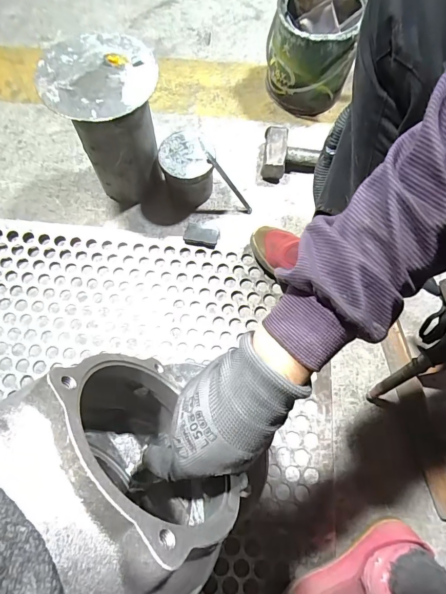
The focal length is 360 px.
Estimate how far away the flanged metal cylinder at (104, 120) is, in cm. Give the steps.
Edge pixels: (50, 46), (149, 189)
True size ≈ 27.0 cm
Size in the image = √((149 − 50)² + (189 − 46)²) = 174 px
Depth = focal length × true size / size in the image = 360 × 27.0 / 174 = 55.9 cm
